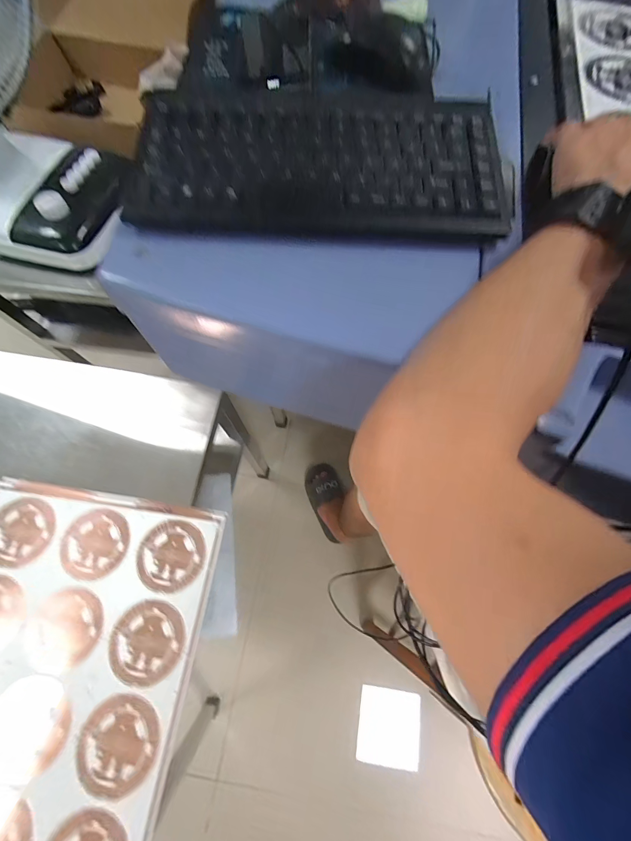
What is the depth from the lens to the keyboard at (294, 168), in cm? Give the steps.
Edge pixels: (127, 180), (511, 193)
Physical size parallel to the image plane ≈ 31.2 cm
Size in the image = √((511 - 127)² + (193 - 180)²) = 384 px
Focal length ≈ 320 px
Depth = focal length · physical size / size in the image = 320 · 31.2 / 384 = 26.0 cm
